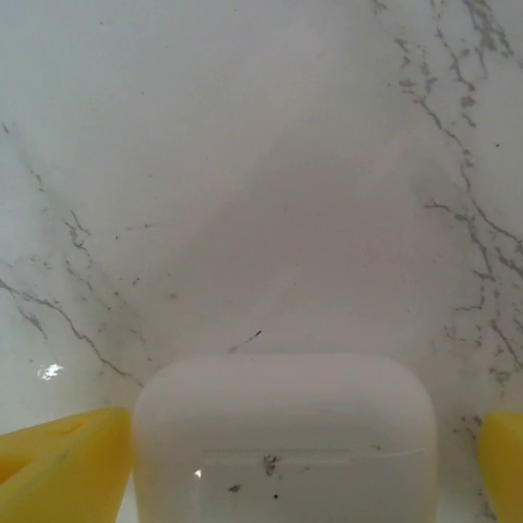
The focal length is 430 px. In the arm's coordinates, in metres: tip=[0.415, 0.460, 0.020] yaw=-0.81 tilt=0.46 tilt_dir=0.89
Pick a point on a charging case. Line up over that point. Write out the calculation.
Charging case: pixel (283, 430)
Going straight down, the gripper lands at: (306, 428)
Error right in the image ~ -0.004 m
Error up in the image ~ 0.006 m
Image right, in the arm's axes = (cos(yaw), sin(yaw)) = (cos(-0.81), sin(-0.81)) = (0.689, -0.724)
Image up, in the arm's axes = (-sin(yaw), cos(yaw)) = (0.724, 0.689)
Move = error right * image right + error up * image up = -0.004 * (0.689, -0.724) + 0.006 * (0.724, 0.689) = (0.002, 0.007) m
Target = tip + move = (0.415, 0.460) + (0.002, 0.007) = (0.417, 0.467) m
Distance to move = sqrt(0.002**2 + 0.007**2) = 0.007 m
Lined up before moving (within 0.02 m)? 0.007 < 0.02, so yes
